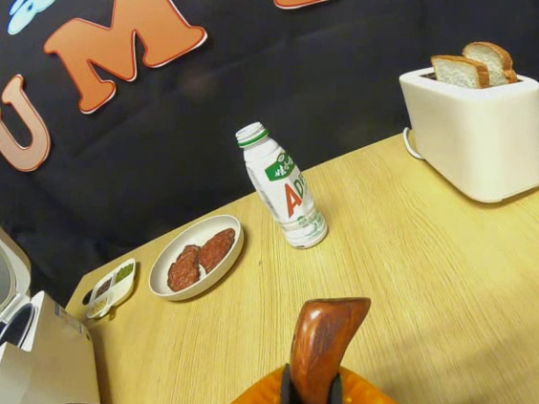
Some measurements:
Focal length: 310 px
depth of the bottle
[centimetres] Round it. 36
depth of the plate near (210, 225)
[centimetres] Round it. 58
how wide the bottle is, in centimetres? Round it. 6
